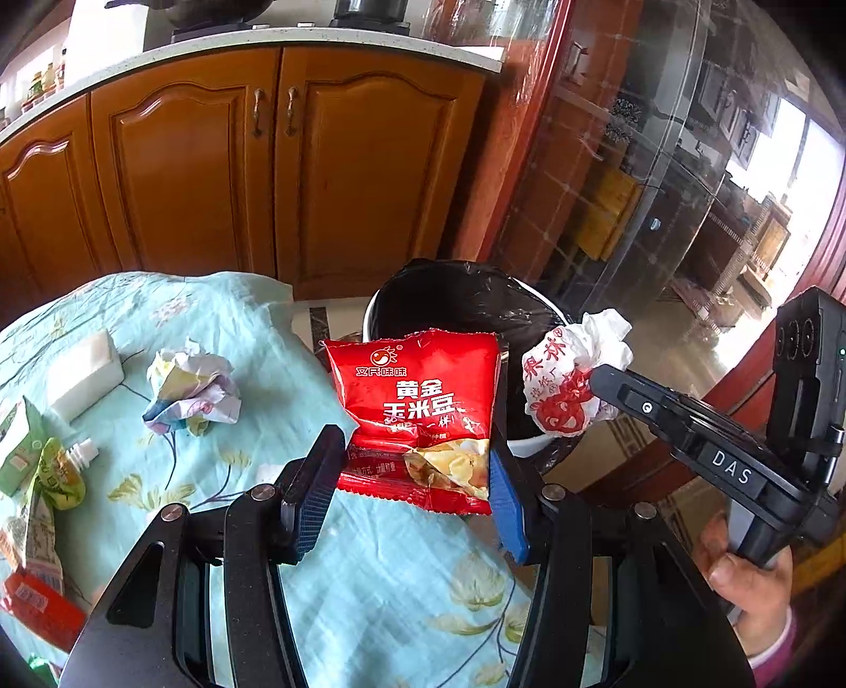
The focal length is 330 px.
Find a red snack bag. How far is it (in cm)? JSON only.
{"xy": [418, 395], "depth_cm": 11.7}
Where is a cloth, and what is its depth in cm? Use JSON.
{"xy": [397, 596], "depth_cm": 14.7}
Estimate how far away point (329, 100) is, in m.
0.518
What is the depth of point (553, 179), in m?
0.523
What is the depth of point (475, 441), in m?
0.104
